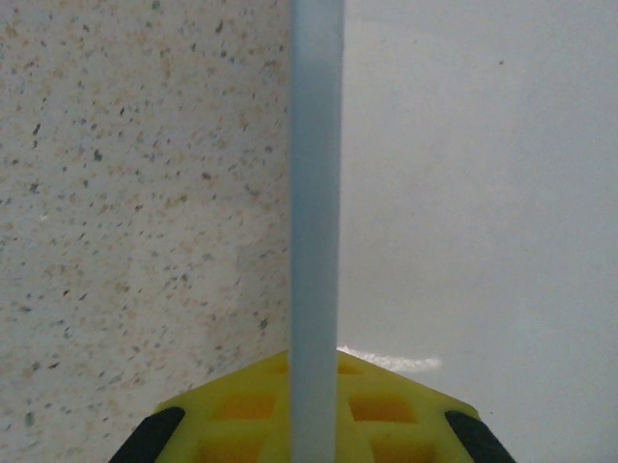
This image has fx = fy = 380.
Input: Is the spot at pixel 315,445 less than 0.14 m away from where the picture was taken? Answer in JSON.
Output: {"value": true}
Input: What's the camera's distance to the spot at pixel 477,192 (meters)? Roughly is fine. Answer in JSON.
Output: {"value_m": 0.16}
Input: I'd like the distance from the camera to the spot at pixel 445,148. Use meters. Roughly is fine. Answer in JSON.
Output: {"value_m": 0.16}
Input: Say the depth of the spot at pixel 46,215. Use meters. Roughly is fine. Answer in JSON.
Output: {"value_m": 0.15}
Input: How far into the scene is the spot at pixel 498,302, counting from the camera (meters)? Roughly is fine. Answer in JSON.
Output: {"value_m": 0.16}
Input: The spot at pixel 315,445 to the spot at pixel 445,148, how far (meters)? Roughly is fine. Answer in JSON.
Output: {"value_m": 0.14}
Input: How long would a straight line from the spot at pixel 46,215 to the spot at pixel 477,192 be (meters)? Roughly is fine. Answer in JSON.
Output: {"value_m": 0.18}
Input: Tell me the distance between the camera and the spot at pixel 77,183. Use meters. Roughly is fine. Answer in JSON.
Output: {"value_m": 0.15}
